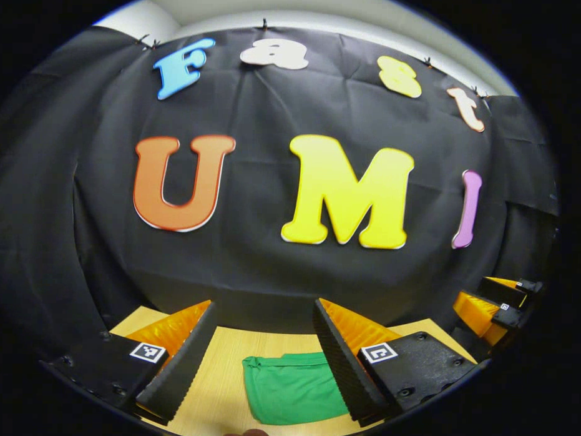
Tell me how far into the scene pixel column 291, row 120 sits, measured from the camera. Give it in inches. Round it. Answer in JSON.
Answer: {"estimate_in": 18}
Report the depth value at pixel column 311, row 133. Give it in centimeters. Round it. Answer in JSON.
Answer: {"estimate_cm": 45}
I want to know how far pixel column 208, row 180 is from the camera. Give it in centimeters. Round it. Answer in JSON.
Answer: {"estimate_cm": 45}
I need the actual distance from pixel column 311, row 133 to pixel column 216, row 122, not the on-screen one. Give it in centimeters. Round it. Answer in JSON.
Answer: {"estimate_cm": 25}
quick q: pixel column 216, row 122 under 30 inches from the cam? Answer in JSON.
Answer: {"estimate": true}
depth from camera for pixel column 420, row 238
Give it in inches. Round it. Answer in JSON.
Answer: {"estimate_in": 19}
